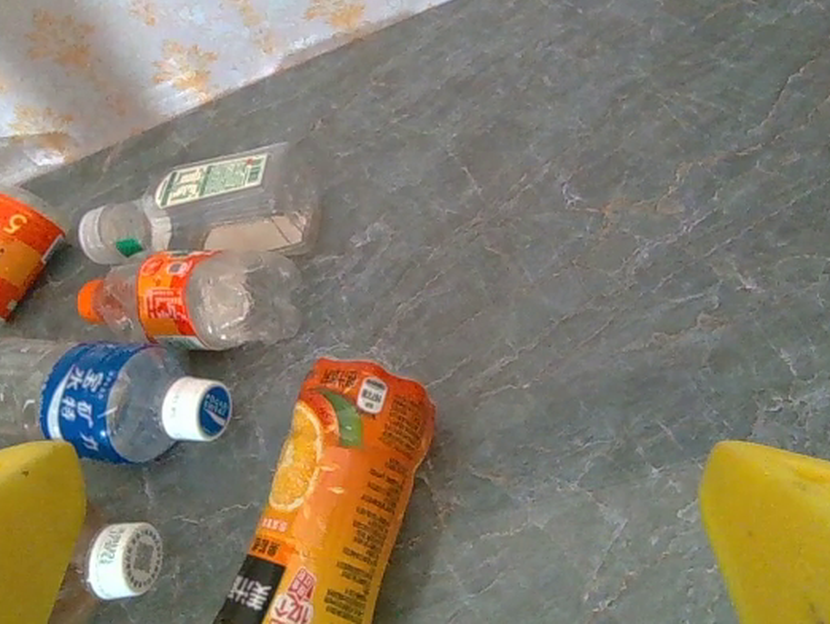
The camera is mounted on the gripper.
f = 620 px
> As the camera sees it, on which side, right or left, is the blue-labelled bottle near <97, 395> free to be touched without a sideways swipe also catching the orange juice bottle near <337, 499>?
Left
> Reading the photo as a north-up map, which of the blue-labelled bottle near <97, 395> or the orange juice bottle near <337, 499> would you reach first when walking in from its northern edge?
The blue-labelled bottle
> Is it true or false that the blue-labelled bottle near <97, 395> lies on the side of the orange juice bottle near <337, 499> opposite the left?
False
